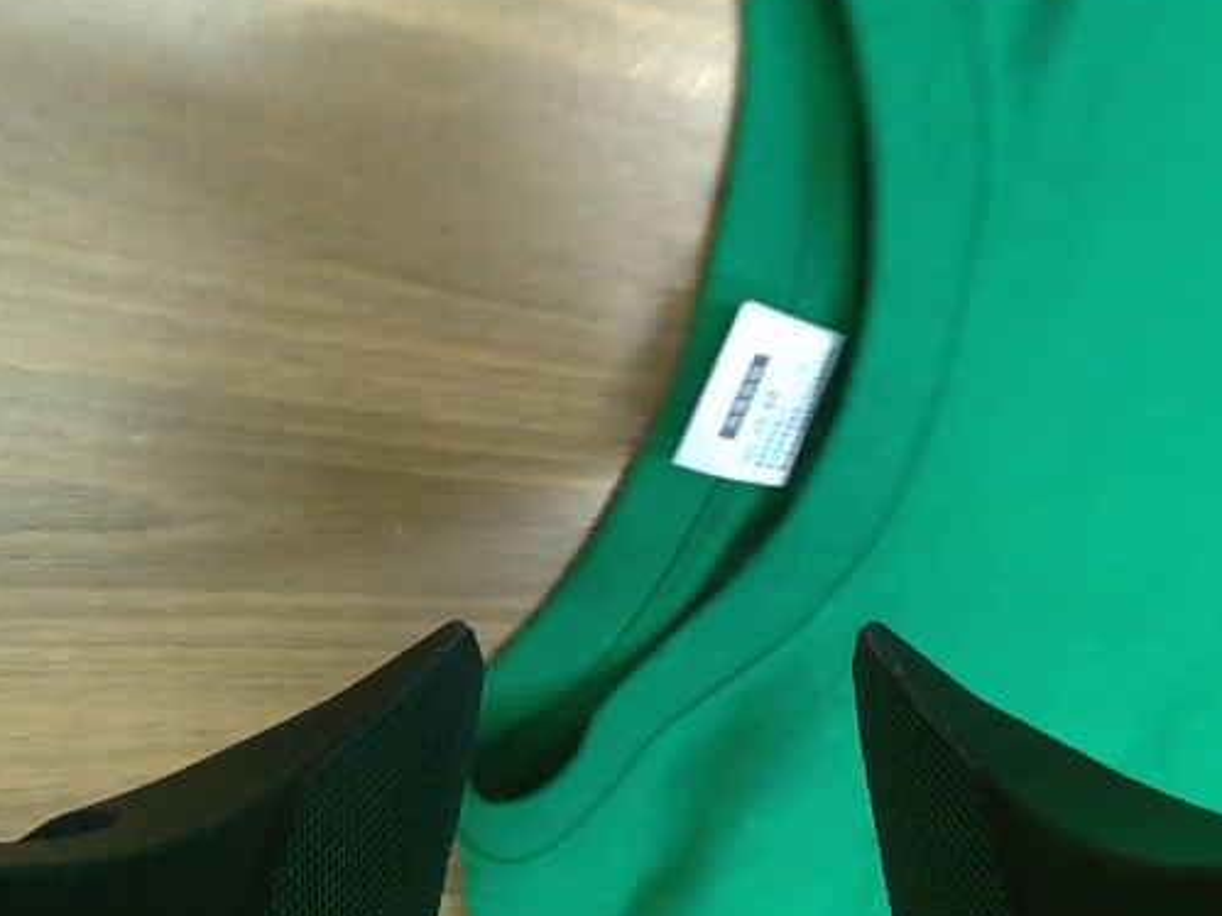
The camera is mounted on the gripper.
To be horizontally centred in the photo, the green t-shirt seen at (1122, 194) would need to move left.
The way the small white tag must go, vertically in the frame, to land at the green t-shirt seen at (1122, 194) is up.
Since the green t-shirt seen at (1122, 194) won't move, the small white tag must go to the right in the image to meet it.
